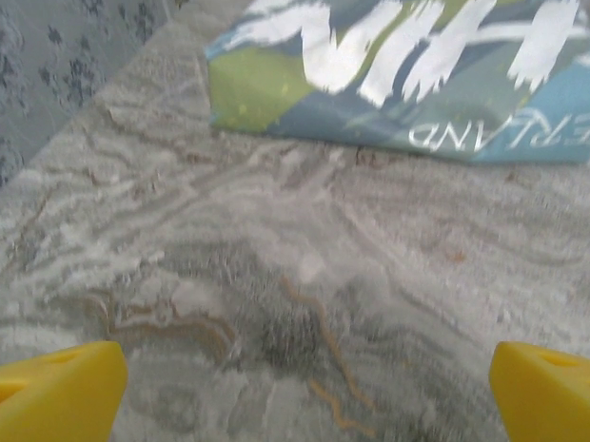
How much farther into the scene does point <236, 381> lie than point <560, 422>, in centimetres? Just the number.
=> 7.1
I'd like the distance from the camera to point <440, 46>. (Unit: centimetres) Just the number.
=> 21.0
Who is nearer to the camera, point <205, 324> or point <432, 222>?
=> point <205, 324>
